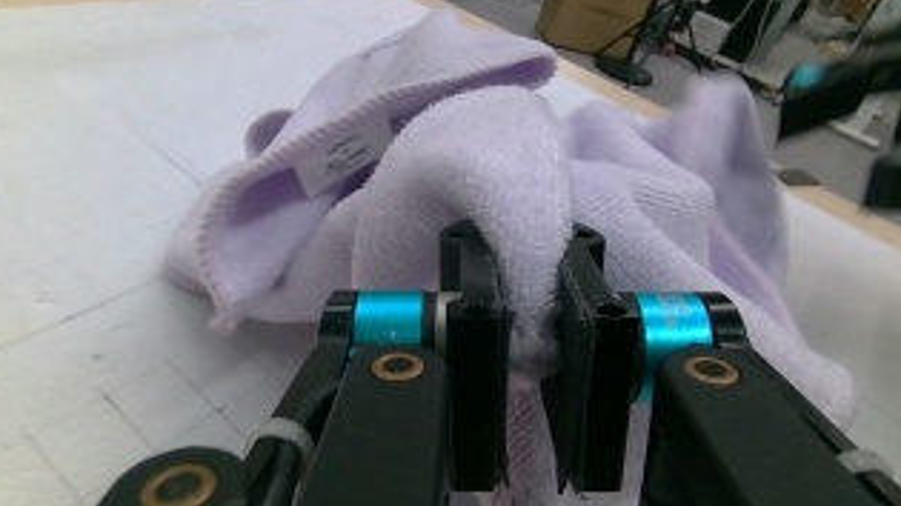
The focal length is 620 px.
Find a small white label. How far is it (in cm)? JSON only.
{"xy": [330, 164], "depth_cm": 17.4}
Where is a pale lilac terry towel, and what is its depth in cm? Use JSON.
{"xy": [470, 170], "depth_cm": 10.5}
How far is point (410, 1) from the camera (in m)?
0.567
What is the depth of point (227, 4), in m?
0.430
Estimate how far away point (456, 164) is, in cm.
10.7
